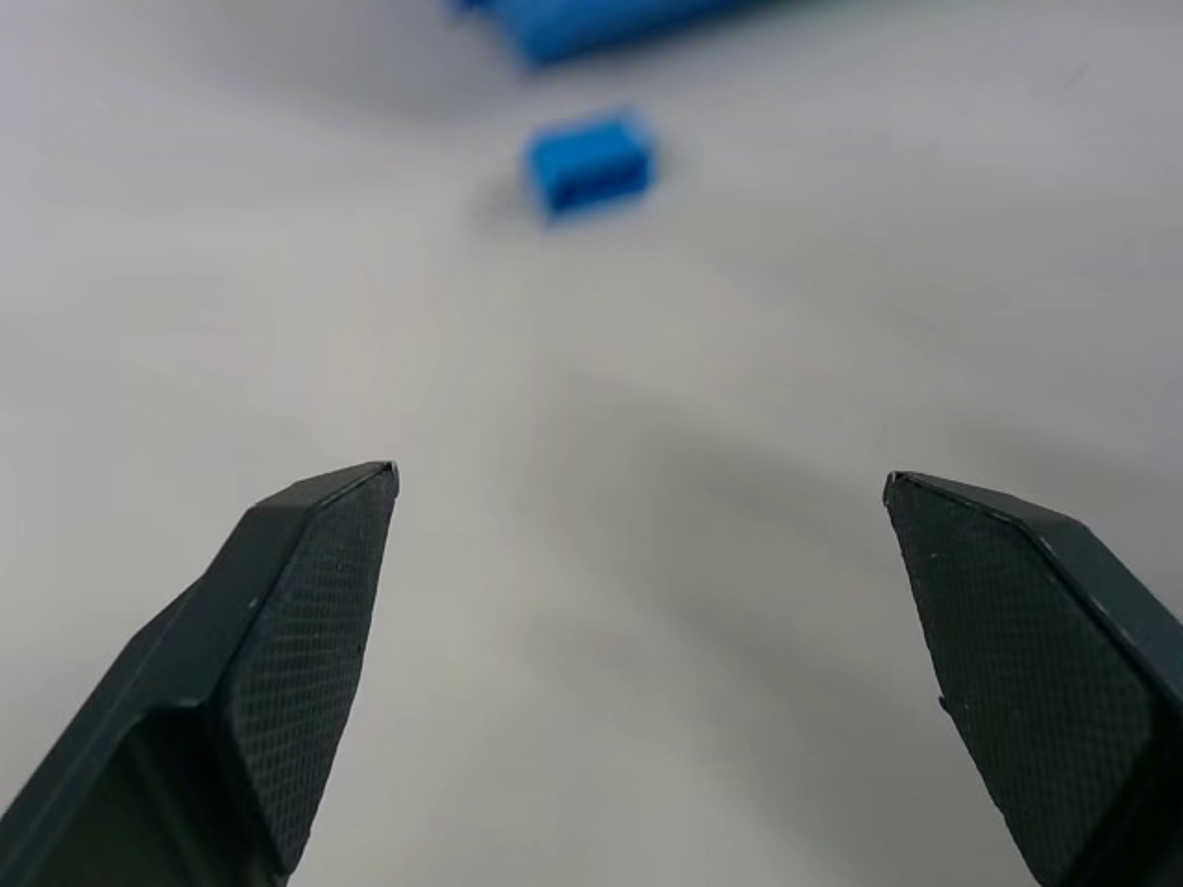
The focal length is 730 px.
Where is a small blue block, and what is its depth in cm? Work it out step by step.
Pixel: (585, 165)
Opposite edges: (533, 178), (650, 146)
Apparent size = √((650 − 533)² + (178 − 146)²) = 121 px
True size ≈ 3.5 cm
Depth = focal length × true size / apparent size = 730 × 3.5 / 121 = 21.1 cm
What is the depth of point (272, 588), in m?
0.064
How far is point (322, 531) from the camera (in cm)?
7.4
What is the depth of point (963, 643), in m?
0.080
